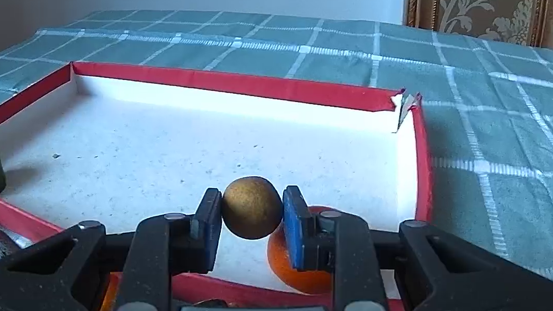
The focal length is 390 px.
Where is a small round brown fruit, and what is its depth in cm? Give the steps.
Pixel: (251, 205)
Endpoints: (252, 176), (252, 239)
Apparent span = 239 − 176 = 63 px
Physical span ≈ 2.1 cm
Depth = focal length × physical span ÷ apparent span = 390 × 2.1 ÷ 63 = 13.0 cm
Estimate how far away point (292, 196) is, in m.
0.124
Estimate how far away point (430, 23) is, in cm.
76.6
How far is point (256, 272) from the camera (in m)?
0.178
